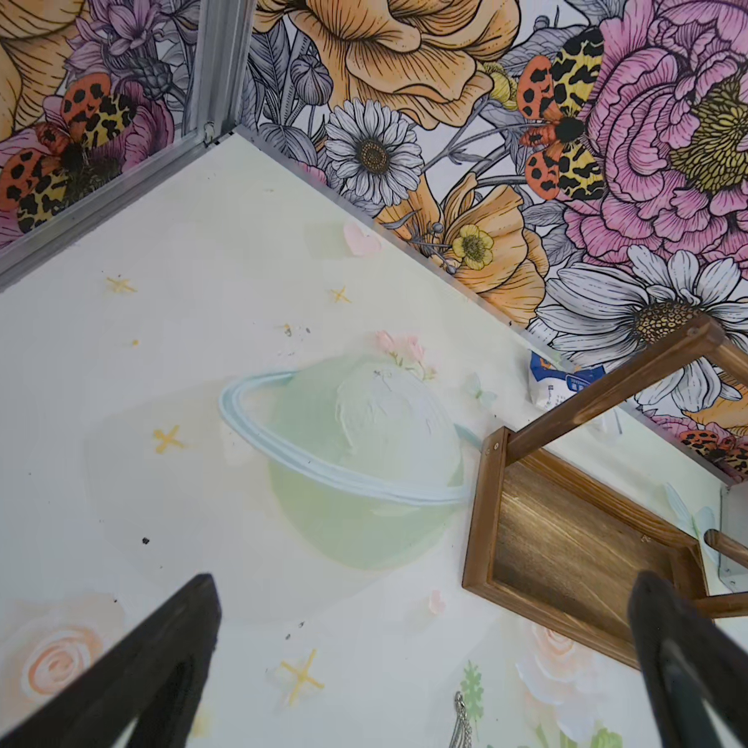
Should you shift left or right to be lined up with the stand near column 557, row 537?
Right.
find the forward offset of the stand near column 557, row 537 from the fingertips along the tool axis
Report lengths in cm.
Approximately 26.1 cm.
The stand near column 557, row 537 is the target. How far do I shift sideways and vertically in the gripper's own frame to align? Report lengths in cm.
Right 13.8 cm and down 27.4 cm.
